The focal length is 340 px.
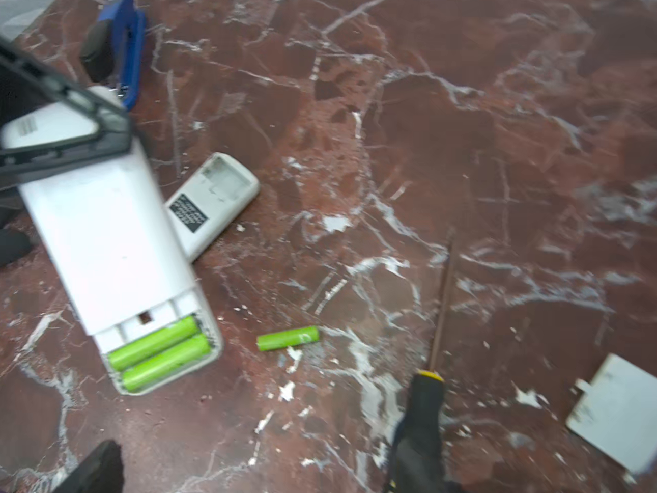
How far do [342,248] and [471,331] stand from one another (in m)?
0.098

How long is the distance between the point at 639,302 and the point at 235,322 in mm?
251

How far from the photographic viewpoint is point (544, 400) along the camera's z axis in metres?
0.229

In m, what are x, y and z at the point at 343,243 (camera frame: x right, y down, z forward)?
(0.008, -0.002, 0.272)

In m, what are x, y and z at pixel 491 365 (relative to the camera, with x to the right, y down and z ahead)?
(0.096, 0.069, 0.236)

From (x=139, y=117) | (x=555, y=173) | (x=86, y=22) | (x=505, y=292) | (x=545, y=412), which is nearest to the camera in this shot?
(x=545, y=412)

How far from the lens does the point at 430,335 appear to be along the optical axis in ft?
0.802

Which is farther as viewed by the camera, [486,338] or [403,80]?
[403,80]

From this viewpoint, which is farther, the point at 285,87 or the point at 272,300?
the point at 285,87

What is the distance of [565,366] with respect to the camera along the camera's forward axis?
23.6 cm

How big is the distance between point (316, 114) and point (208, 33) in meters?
0.180

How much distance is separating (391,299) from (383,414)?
0.070 metres

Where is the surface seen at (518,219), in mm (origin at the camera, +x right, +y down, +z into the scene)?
(125, -17, 273)

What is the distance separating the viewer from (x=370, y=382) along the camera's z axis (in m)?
0.234

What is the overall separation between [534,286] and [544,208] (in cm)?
5.5

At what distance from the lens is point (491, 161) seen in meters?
0.293

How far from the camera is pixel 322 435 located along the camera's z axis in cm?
22.1

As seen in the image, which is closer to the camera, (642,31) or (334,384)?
(334,384)

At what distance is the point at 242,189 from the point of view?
0.921 feet

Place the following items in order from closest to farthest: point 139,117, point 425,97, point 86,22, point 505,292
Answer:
point 505,292, point 425,97, point 139,117, point 86,22

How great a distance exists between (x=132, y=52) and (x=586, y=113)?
0.432 m

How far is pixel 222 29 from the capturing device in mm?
382

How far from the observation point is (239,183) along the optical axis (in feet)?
0.932
